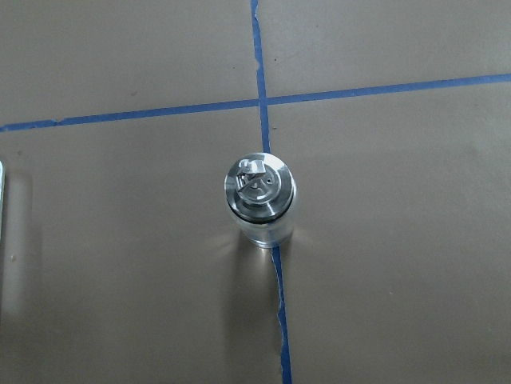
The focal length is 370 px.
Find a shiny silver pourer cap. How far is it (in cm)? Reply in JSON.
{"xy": [259, 183], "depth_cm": 26.5}
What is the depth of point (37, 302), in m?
0.423
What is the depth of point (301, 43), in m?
0.486
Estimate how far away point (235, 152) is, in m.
0.455
